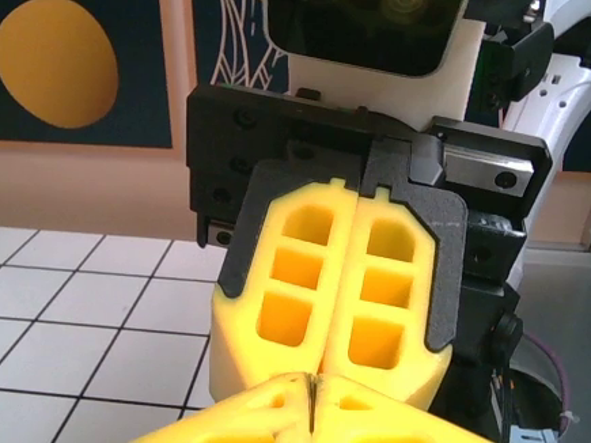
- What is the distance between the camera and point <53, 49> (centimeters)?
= 72
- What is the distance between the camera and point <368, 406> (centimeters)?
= 8
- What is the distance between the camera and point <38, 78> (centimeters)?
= 74
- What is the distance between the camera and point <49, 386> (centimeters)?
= 52
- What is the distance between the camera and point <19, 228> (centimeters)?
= 78
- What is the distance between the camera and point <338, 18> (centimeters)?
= 12
